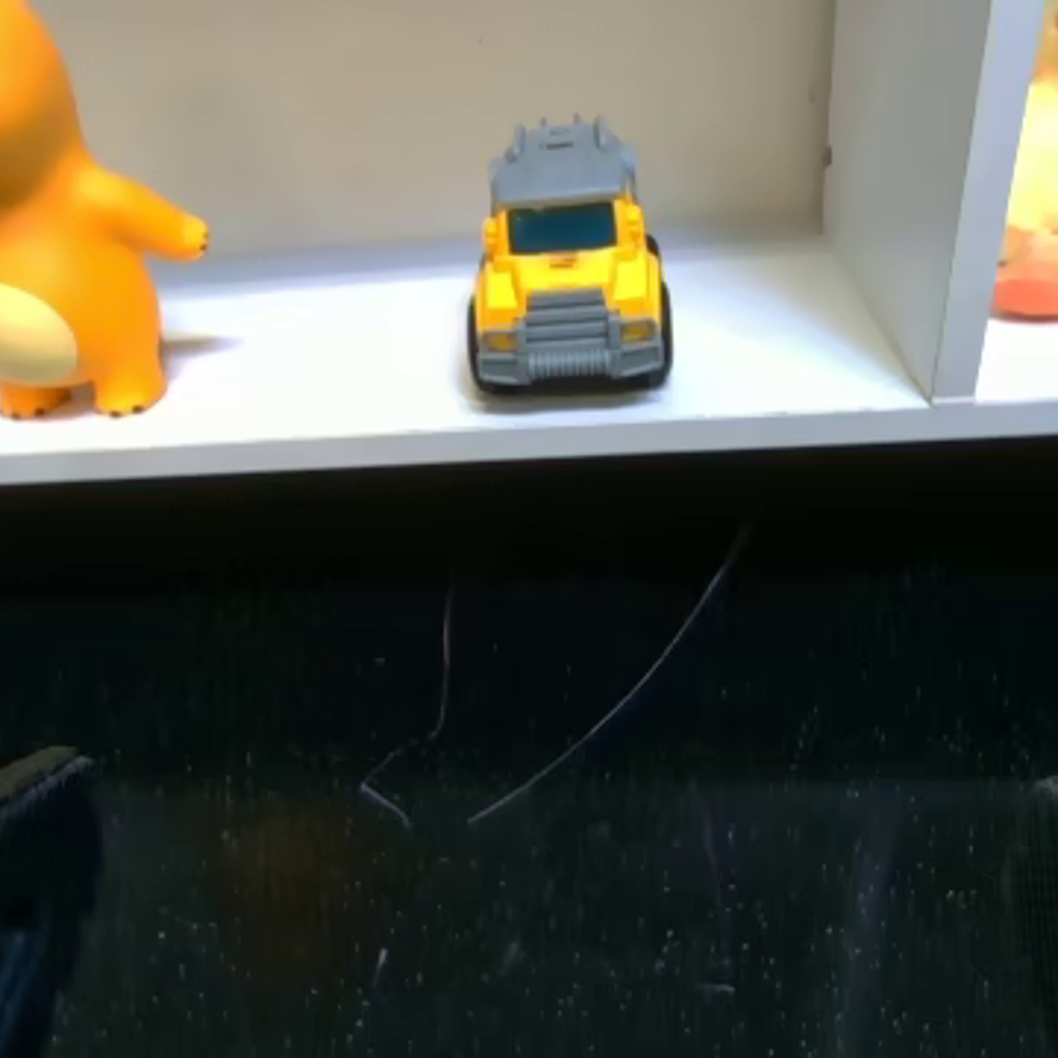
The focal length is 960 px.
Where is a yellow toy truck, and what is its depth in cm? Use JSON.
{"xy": [568, 312], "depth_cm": 27.9}
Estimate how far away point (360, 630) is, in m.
0.366
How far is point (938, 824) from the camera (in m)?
0.267
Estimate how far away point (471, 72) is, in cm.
42.5
